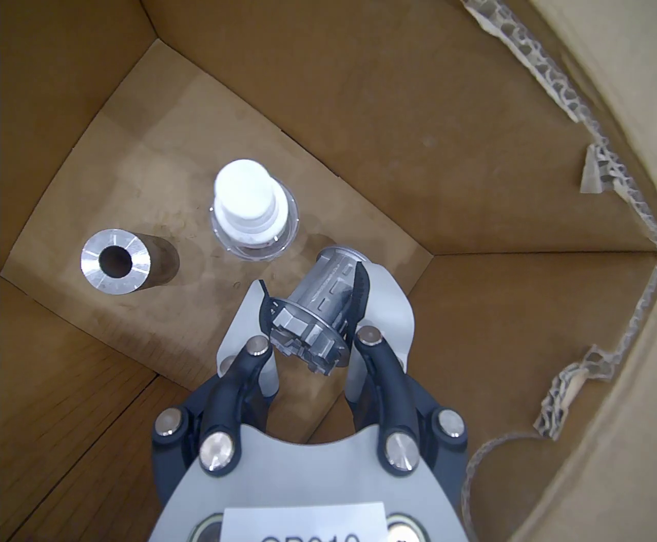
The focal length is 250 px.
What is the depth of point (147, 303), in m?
0.202
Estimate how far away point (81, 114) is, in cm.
17.1
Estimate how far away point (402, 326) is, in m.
0.091
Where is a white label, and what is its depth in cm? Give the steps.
Pixel: (343, 522)
Opposite edges: (223, 522), (386, 522)
Size in the image = 386 - 223 = 163 px
Real size ≈ 3.6 cm
Distance = focal length * real size / size in the image = 250 * 3.6 / 163 = 5.5 cm
